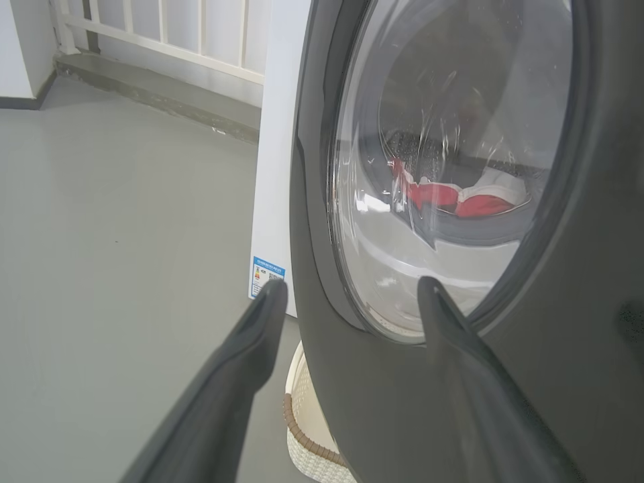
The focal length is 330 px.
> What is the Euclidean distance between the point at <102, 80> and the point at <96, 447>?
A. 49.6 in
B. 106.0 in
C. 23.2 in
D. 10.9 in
A.
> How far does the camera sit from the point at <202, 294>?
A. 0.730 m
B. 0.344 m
A.
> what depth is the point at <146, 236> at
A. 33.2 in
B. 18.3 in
A.
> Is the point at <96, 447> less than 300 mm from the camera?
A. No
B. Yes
A.
